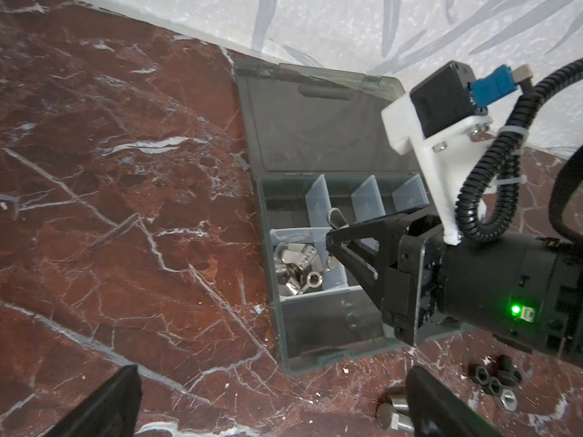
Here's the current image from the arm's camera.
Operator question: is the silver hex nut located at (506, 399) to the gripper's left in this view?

Nope.

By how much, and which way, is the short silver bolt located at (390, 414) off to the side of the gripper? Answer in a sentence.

Relative to the jaws, the side-to-side position of the short silver bolt located at (390, 414) is 12.7 cm right.

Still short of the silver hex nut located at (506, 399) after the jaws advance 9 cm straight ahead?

Yep.

